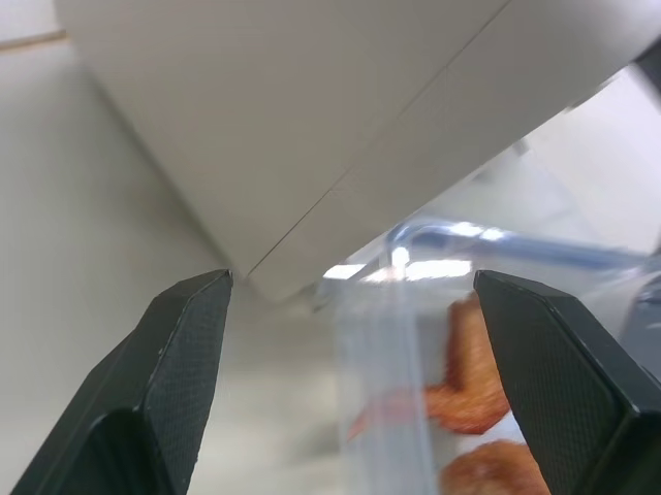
(1) Length of the straight line joining the surface at column 559, row 68 and the surface at column 572, row 326 in centimeters? Leave out the unit.
Solution: 4.9
(2) The surface at column 577, row 92 is how far from the camera in centimeters? Leave out the unit.
Solution: 7.9
(3) What's the range from the camera to the surface at column 559, row 68 in centimeters? Leave out the unit.
Solution: 7.8
(4) Depth to the surface at column 385, row 204, please. I need it in centimeters. Leave out the unit.
Solution: 11.3
(5) What is the depth value of the surface at column 521, row 59 in centimeters? Leave out the unit.
Solution: 8.0
